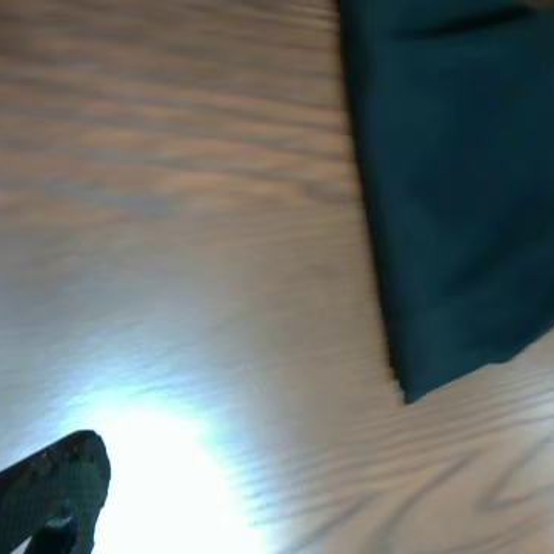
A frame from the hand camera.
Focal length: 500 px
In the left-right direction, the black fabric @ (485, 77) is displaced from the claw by 7.8 cm right.
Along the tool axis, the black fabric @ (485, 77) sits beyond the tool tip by 22.5 cm.
